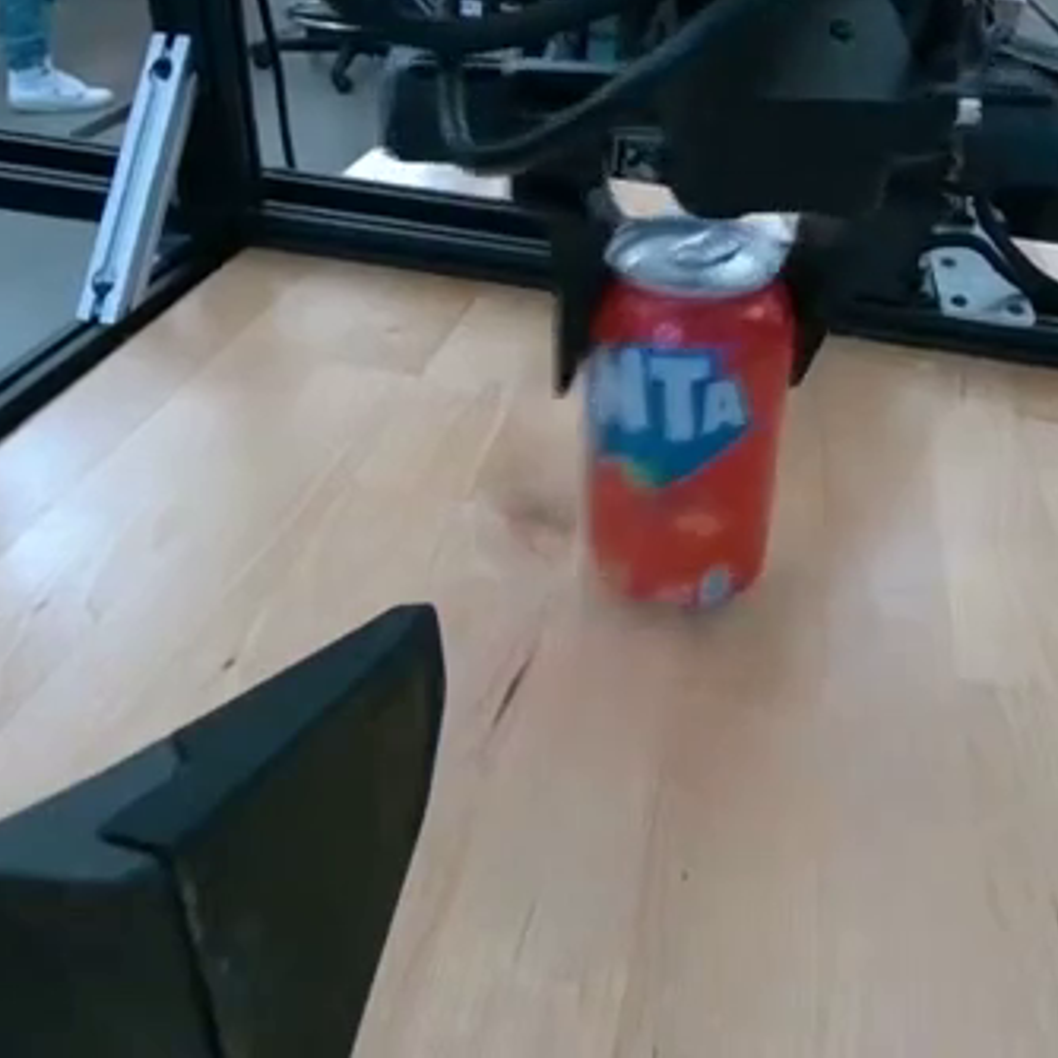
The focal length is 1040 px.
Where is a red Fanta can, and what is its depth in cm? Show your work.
Position in the image: (688, 362)
Opposite edges: (586, 396), (781, 423)
Size in pixels = √((781 − 586)² + (423 − 396)²) = 197 px
Physical size ≈ 6.0 cm
Distance from the camera = focal length × physical size / size in pixels = 1040 × 6.0 / 197 = 31.7 cm
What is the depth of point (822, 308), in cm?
31.7
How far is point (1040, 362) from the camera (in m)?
0.54
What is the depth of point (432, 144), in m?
0.25
